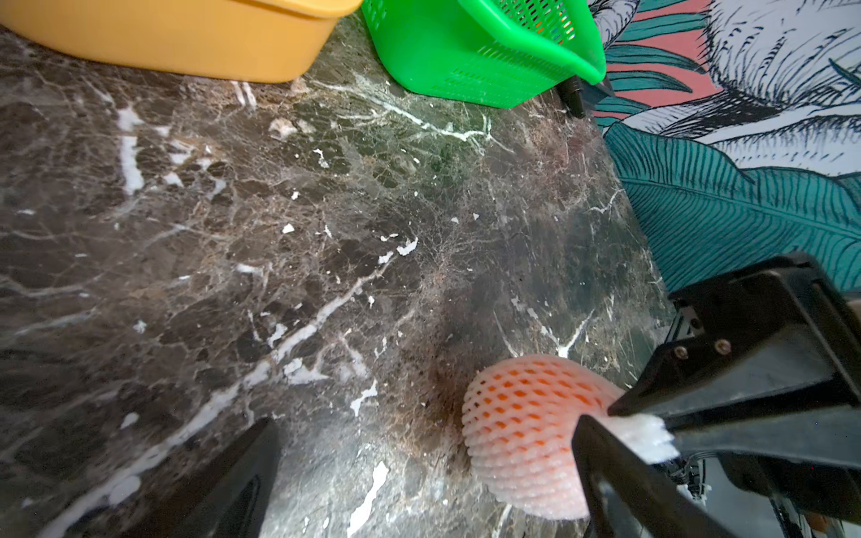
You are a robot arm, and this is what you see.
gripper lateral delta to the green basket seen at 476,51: 38 mm to the right
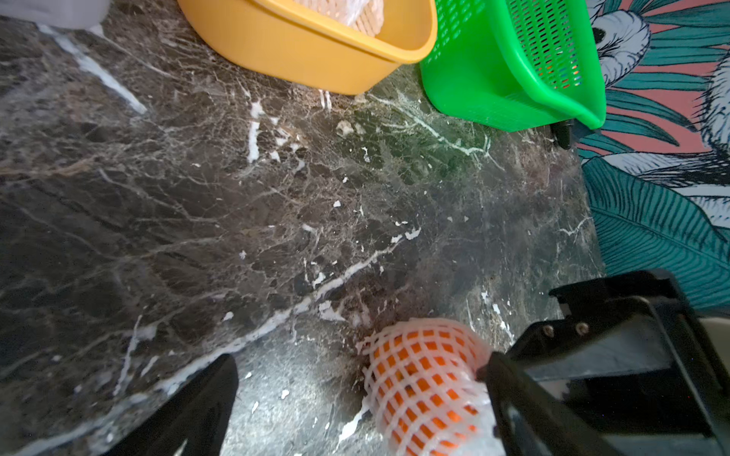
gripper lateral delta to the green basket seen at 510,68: 107 mm to the right
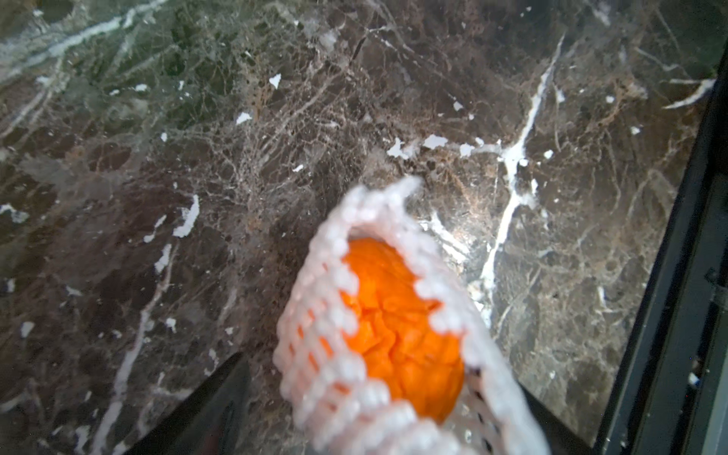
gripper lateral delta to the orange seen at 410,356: 17 mm to the right
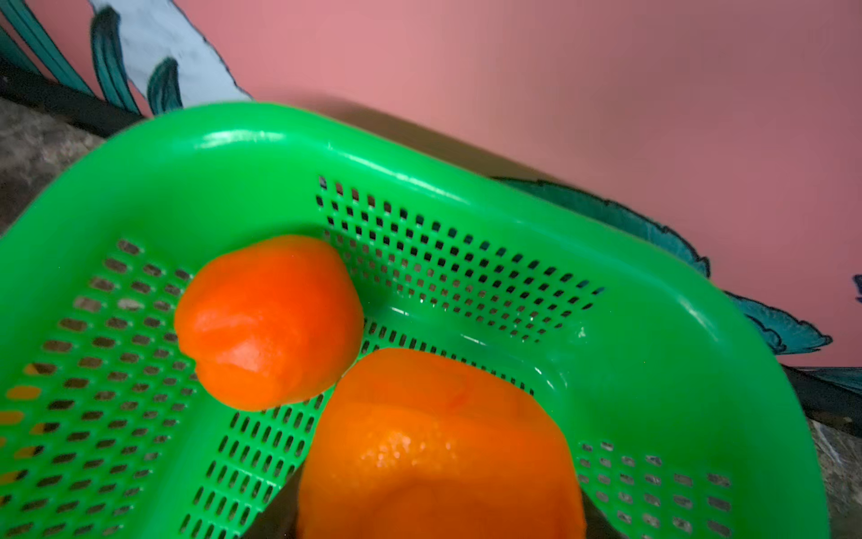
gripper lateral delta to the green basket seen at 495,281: 32 mm to the right
